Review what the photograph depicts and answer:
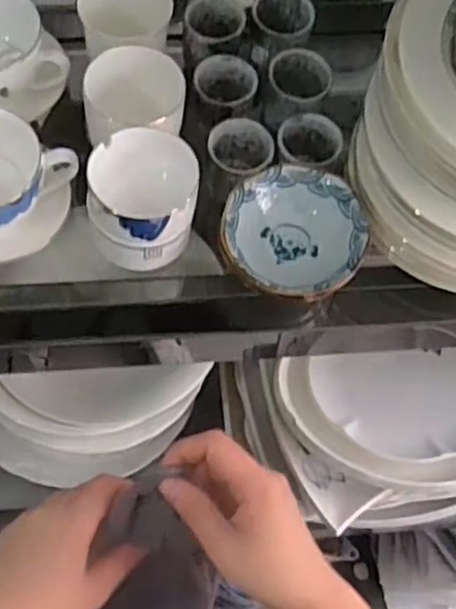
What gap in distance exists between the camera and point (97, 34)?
1.782ft

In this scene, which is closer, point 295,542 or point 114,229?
point 295,542

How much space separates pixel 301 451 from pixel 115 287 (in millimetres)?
247

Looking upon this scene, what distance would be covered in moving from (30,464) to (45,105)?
0.407 meters

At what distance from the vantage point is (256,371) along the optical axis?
2.362ft

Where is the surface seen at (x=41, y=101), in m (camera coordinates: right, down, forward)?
(-0.149, -0.156, 0.557)

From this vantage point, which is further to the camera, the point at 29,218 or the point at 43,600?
the point at 29,218

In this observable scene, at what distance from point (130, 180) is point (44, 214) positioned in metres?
0.083

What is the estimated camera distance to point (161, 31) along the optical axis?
0.548 m

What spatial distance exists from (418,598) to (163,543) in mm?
838

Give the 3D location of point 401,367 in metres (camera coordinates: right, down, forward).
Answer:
(0.177, 0.069, 0.715)

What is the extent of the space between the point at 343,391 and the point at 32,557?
38.8cm

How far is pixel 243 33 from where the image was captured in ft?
1.948

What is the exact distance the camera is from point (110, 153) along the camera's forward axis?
0.480 m

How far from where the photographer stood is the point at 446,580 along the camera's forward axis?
1035 millimetres

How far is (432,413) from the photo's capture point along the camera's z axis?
0.680 metres

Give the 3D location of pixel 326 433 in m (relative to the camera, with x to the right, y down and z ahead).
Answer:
(0.094, 0.126, 0.650)

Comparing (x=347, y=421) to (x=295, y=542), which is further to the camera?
(x=347, y=421)

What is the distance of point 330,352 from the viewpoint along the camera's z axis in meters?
0.703

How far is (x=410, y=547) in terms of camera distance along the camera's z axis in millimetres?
1084

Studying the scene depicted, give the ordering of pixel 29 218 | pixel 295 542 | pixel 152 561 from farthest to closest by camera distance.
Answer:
pixel 29 218 → pixel 152 561 → pixel 295 542

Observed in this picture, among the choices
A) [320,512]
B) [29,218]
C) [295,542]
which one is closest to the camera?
[295,542]

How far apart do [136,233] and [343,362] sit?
1.056 feet
